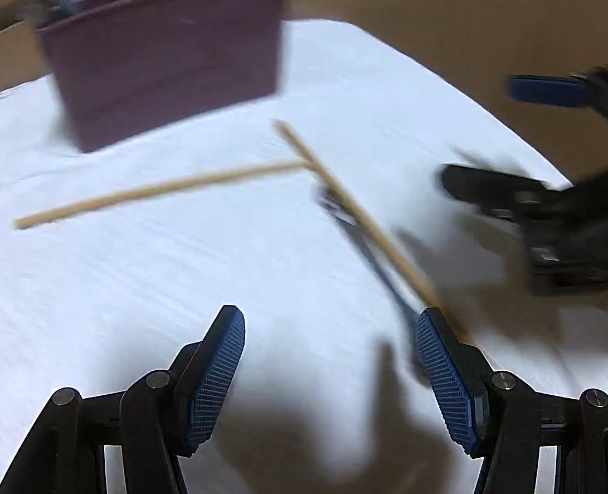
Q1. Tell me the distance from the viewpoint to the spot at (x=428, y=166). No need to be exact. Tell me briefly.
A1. Roughly 23 centimetres.

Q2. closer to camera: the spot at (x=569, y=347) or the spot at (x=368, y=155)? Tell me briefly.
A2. The spot at (x=569, y=347), it seems.

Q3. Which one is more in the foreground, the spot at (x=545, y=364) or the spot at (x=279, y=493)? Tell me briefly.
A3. It looks like the spot at (x=279, y=493) is nearer.

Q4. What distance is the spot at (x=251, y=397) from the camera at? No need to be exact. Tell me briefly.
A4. 14 centimetres or so.

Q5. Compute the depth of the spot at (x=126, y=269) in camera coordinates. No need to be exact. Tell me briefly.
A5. The spot at (x=126, y=269) sits about 17 centimetres away.

